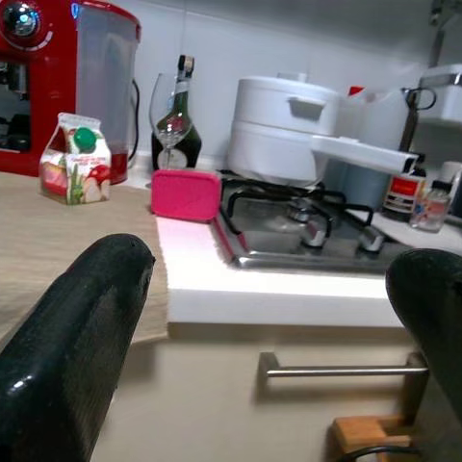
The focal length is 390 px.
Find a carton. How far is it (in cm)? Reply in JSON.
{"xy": [76, 161], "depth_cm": 51.6}
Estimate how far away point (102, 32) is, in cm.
58.3
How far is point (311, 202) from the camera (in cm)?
60.8
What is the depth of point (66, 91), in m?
0.588
